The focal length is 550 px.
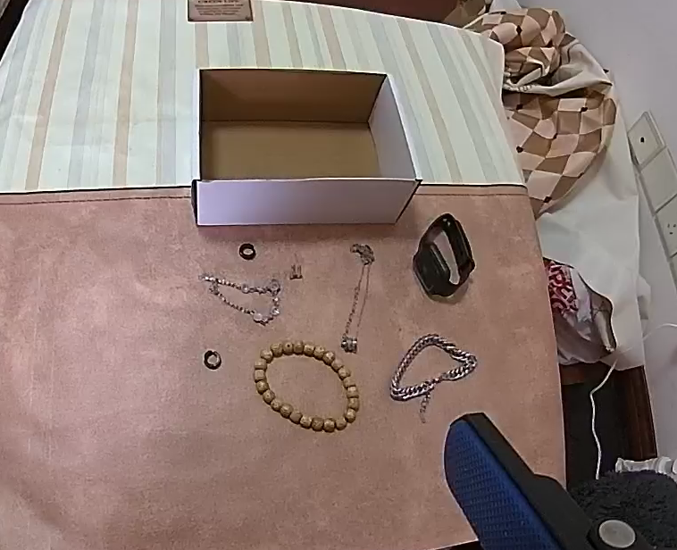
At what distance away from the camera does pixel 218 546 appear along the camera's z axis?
352mm

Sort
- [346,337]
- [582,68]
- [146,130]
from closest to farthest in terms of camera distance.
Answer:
[346,337]
[146,130]
[582,68]

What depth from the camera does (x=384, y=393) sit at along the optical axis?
429 mm

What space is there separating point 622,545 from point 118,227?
0.438 metres

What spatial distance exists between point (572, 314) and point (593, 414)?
0.730 feet

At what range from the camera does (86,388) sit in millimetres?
375

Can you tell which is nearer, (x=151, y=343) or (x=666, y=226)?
(x=151, y=343)

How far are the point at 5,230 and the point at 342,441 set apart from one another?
0.333m

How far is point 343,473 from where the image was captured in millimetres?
395

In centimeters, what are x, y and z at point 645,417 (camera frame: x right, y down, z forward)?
(59.3, 26.3, 89.6)

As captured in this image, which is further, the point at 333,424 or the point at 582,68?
the point at 582,68

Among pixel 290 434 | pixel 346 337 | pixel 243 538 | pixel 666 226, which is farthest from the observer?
pixel 666 226

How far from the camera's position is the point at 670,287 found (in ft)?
2.834

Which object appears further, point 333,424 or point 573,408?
point 573,408

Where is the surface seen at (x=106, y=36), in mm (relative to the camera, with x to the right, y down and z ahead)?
(-245, -266, 523)

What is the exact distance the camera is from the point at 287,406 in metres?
0.402

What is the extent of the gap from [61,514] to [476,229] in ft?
1.419

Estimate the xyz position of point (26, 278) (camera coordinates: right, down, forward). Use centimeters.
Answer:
(-25.3, 0.4, 39.6)

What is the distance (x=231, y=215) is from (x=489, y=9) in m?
0.930

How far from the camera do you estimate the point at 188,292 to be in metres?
0.426

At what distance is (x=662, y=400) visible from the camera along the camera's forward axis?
34.24 inches

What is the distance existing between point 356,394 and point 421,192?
20.6 centimetres

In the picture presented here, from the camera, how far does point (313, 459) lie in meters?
0.394
